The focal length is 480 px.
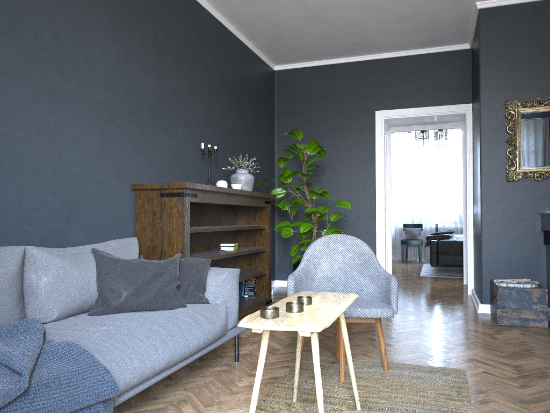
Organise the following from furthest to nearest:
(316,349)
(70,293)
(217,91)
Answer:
(217,91) > (70,293) > (316,349)

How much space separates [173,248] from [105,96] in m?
1.13

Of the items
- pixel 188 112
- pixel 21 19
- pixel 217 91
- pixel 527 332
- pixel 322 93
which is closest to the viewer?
pixel 21 19

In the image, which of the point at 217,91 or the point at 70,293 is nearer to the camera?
the point at 70,293

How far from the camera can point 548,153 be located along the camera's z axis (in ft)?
14.5

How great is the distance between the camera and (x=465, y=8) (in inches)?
187

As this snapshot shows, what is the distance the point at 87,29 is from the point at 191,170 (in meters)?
1.55

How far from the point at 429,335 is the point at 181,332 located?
2.19 meters

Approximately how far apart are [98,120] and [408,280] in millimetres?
5227

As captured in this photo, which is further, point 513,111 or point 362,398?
point 513,111

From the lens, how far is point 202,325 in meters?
2.52

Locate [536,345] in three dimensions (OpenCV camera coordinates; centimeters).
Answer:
(187, 94, 340)

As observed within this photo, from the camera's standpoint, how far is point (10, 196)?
8.17 ft

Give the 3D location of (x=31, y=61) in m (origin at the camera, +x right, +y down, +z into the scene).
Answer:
(-1.34, -0.84, 2.63)

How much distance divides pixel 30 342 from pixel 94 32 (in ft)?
7.22

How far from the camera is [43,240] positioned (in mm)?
2692

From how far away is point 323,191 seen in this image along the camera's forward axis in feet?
17.6

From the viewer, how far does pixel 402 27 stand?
17.1 feet

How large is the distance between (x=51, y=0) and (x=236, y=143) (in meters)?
2.70

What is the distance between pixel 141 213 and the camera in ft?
11.3

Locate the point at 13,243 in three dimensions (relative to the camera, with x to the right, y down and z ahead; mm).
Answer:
(-1375, 156, 2502)

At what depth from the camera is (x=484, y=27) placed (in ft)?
15.2

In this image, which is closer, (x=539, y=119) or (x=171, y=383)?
(x=171, y=383)
